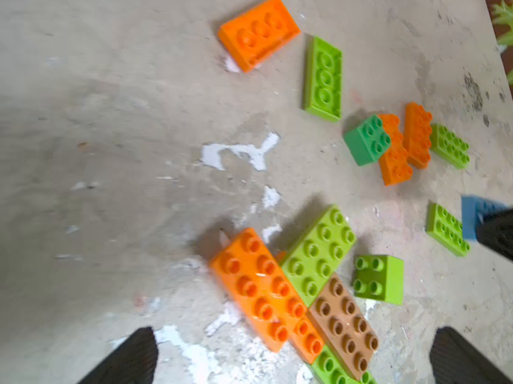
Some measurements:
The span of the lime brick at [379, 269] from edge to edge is 4 cm.
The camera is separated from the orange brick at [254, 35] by 22 cm.
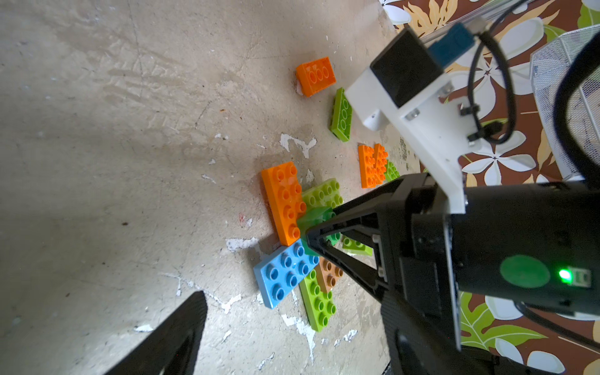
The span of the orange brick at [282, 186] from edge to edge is 3 cm.
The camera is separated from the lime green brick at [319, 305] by 21 cm.
